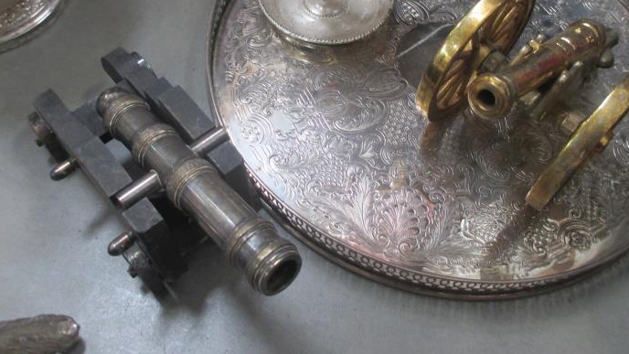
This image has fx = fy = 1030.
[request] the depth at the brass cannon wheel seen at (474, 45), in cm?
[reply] 63.8 cm, roughly.
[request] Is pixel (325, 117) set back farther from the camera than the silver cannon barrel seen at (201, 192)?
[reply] yes
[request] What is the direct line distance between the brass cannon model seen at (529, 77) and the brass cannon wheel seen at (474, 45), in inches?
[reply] It's about 1.6 in.
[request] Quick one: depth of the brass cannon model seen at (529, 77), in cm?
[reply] Somewhere near 61.8 cm.
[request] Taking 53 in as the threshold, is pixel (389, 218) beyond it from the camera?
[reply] no
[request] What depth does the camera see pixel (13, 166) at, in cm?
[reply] I'd say 68.3 cm.
